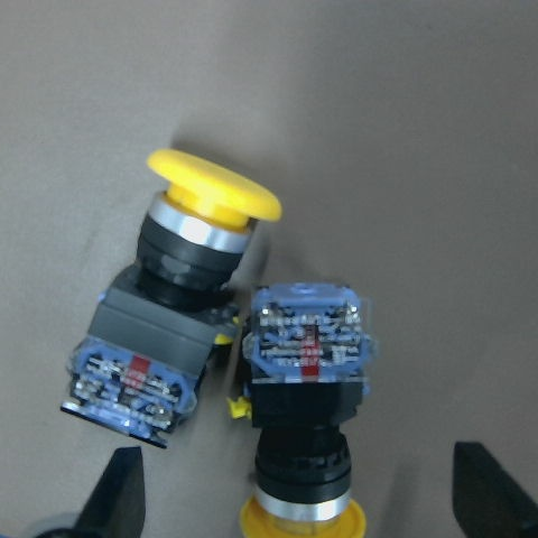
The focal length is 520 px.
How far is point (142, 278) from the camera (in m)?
0.153
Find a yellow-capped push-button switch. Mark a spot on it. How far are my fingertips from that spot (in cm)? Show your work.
Where the fingertips would meet: pixel (294, 456), depth ≈ 16.0 cm
Yellow-capped push-button switch: pixel (204, 189), depth ≈ 14.2 cm
Forward = object depth - fingertip depth = 14.2 - 16.0 = -1.8 cm
Right of the fingertips ≈ -2.6 cm
Down from the fingertips ≈ -8.0 cm
Distance = √(forward² + right² + down²) = √((-1.8)² + (-2.6)² + (-8.0)²) = 8.6 cm
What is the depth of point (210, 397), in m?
0.185
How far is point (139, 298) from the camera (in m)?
0.150
